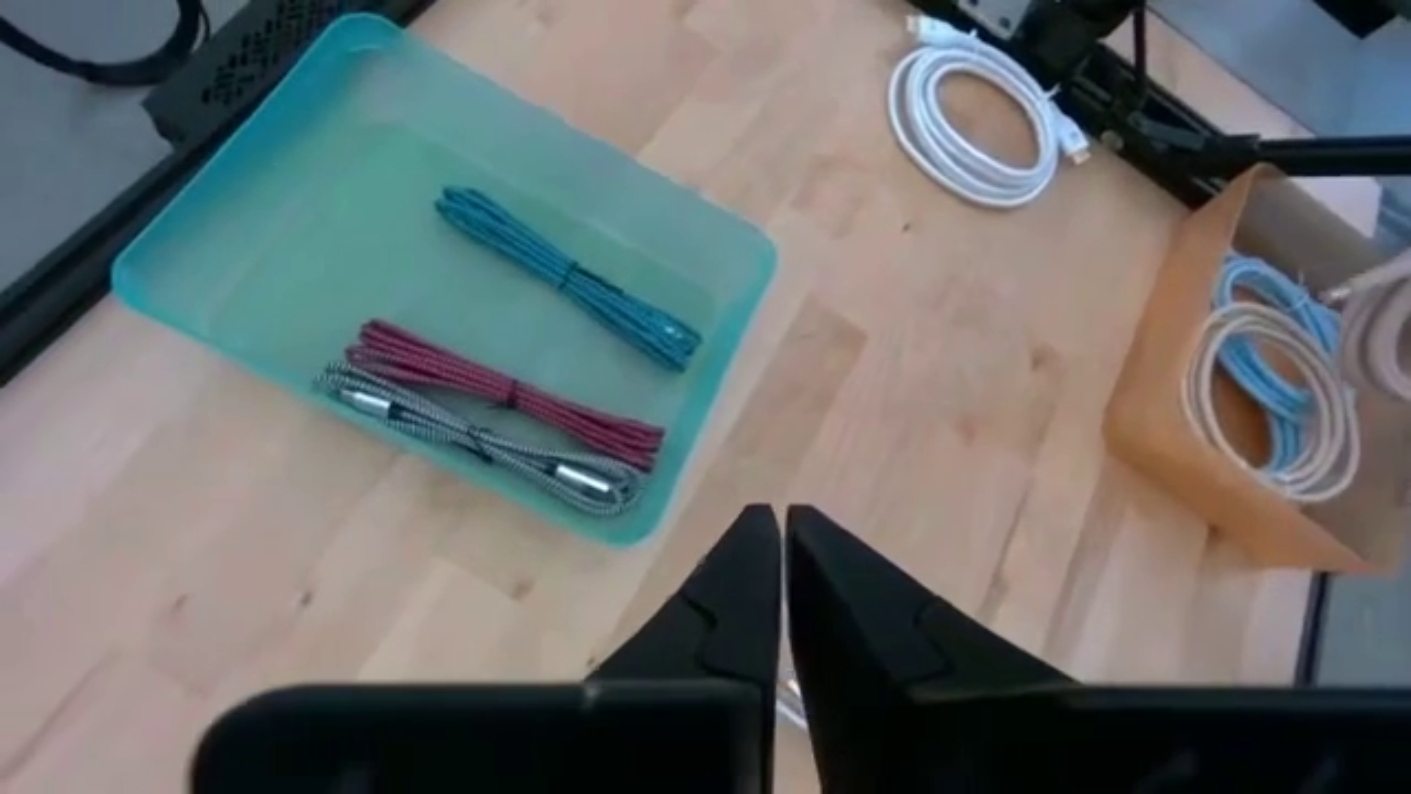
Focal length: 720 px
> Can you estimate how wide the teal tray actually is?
11.5 inches
